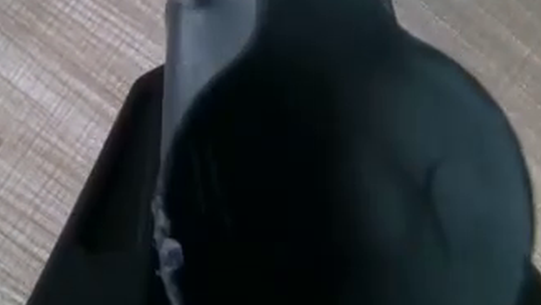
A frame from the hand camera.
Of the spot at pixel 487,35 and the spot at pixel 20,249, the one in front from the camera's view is the spot at pixel 20,249.
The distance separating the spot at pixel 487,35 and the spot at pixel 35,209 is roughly 16 cm.
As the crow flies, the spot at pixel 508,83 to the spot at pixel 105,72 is 14 cm.
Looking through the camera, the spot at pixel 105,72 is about 17 cm away.
